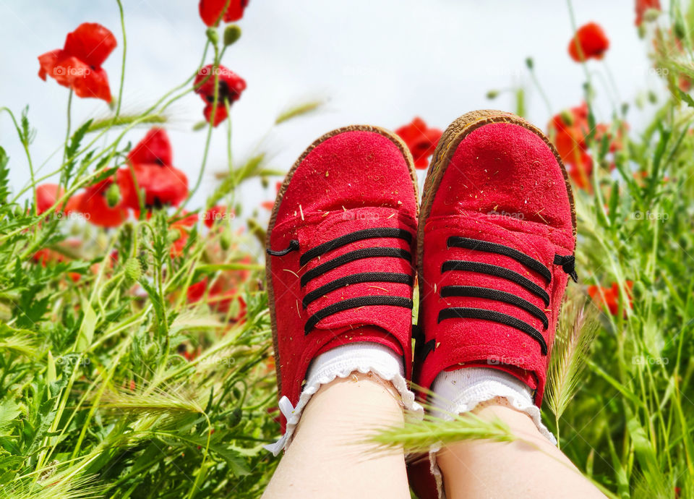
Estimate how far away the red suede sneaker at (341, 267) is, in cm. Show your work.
Edge pixels: (296, 161), (296, 406)
Actual span across the view: about 14.0 cm
Span in pixels = 406 - 161 = 245 px
Focal length: about 930 px
Depth = focal length * actual span / span in pixels = 930 * 14.0 / 245 = 53.1 cm
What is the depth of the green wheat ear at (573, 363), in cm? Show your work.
Edge pixels: (591, 300), (557, 439)
Actual span across the view: about 7.2 cm
Span in pixels = sqrt((591 - 557)^2 + (439 - 300)^2) = 143 px
Depth = focal length * actual span / span in pixels = 930 * 7.2 / 143 = 46.8 cm
